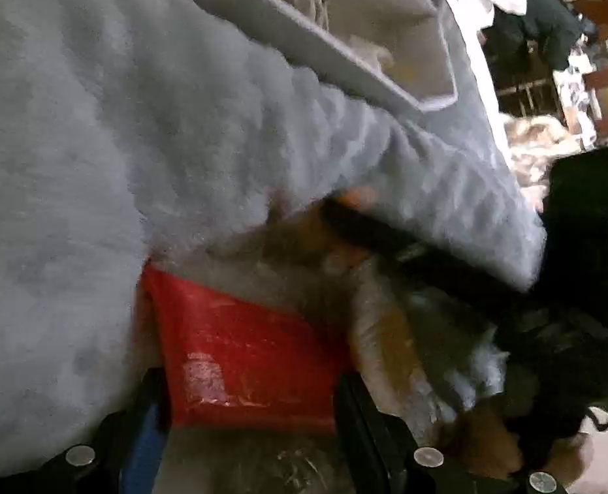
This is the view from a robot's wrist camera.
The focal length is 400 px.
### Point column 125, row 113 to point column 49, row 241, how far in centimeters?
4.2 cm.

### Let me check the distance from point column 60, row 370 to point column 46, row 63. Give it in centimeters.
7.4 cm.

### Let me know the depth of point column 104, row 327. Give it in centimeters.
9.6 cm.

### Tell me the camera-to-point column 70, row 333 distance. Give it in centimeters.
8.5 cm.

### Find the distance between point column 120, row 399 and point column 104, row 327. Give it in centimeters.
2.0 cm.

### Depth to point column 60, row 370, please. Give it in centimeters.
8.0 cm.

